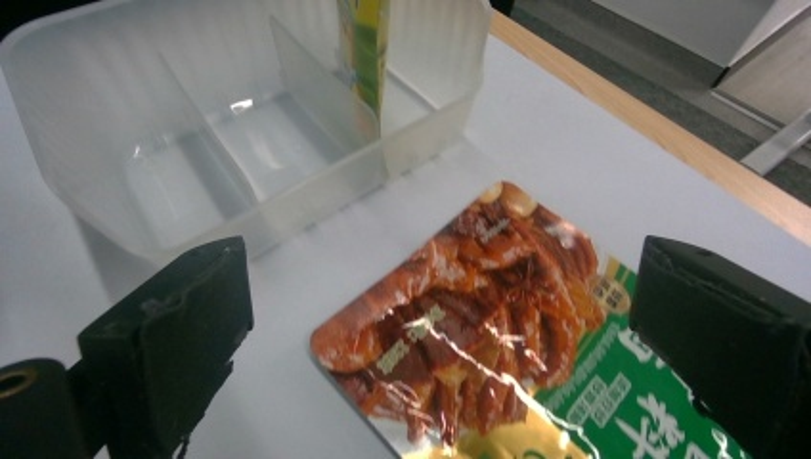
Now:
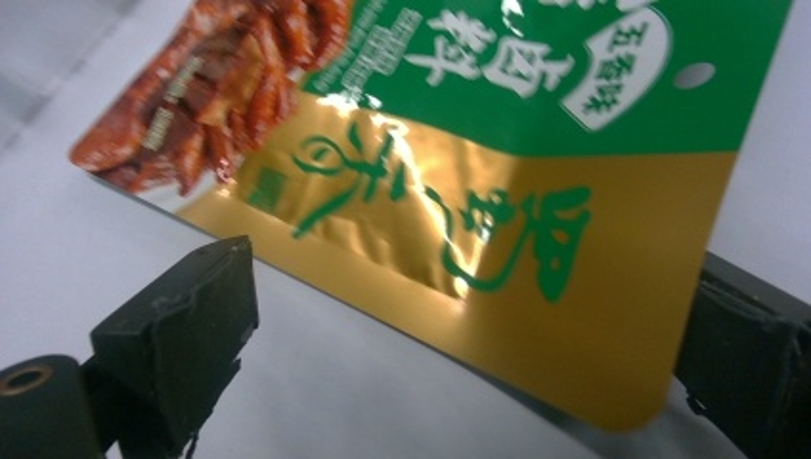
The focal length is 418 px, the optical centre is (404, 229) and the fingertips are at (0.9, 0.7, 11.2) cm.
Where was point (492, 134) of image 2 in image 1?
out of view
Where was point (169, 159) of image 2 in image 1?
[399, 394]
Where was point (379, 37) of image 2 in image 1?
[598, 387]
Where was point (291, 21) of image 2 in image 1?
[528, 328]
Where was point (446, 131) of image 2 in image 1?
out of view
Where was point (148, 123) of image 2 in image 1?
[385, 346]
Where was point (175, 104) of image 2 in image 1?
[413, 342]
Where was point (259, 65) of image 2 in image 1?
[497, 355]
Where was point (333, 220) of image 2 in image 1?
out of view
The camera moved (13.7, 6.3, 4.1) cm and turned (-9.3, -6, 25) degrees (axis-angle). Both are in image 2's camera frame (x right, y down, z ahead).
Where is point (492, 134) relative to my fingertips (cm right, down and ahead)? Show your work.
In image 1: out of view, so can't triangulate
Estimated depth ≈ 12.4 cm
Right of the camera = (x - centre x) * depth / focal length = (492 - 404) * 12.4 / 418 = 2.6 cm
Down from the camera = (y - centre y) * depth / focal length = (134 - 229) * 12.4 / 418 = -2.8 cm
From the fingertips = (right, down, depth) - fingertips = (2.6, -2.8, 12.4) - (0.9, 0.7, 11.2) = (1.7, -3.5, 1.2) cm
Between the fingers? no
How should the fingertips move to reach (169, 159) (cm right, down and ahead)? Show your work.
In image 1: (399, 394)
Lens distortion: small
With the camera's turn undone = (399, 394) rotated by (9.3, 6, -25) degrees = (495, 301)
Shift in x = 495 - 169 = 326 px
Pixels from centre = 495 - 404 = 91 px
Depth = (focal length * move right - pixels from centre * move ahead) / shift = (418 * 13.7 - 91 * 4.1) / 326 = (5726.6 - 373.1) / 326 = 5353.5 / 326 = 16.4 cm
Right of the camera = (x - centre x) * depth / focal length = (169 - 404) * 16.4 / 418 = -9.2 cm
Down from the camera = (y - centre y) * depth / focal length = (159 - 229) * 16.4 / 418 = -2.7 cm
From the fingertips = (right, down, depth) - fingertips = (-9.2, -2.7, 16.4) - (0.9, 0.7, 11.2) = (-10.1, -3.4, 5.2) cm
Between the fingers? no
